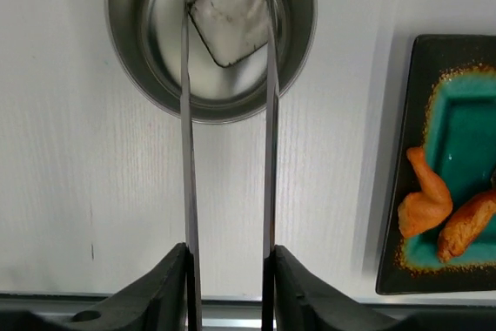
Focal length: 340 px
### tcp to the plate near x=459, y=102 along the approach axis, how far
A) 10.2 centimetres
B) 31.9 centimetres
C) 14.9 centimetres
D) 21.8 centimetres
C) 14.9 centimetres

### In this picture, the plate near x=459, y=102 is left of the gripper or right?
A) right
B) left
A) right

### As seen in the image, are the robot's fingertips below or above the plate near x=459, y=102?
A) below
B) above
A) below

